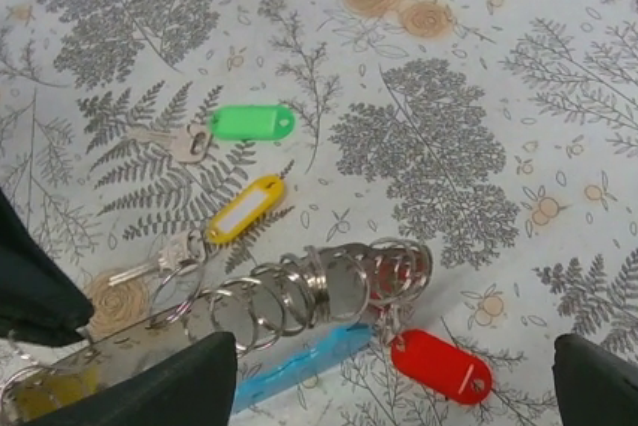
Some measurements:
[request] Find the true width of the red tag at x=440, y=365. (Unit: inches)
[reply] approximately 0.8in
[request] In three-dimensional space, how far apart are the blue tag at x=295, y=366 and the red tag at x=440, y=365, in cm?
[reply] approximately 6.6cm
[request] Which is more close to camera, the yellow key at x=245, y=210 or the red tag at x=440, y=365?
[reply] the red tag
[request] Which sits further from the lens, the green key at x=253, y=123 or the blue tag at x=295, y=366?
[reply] the green key
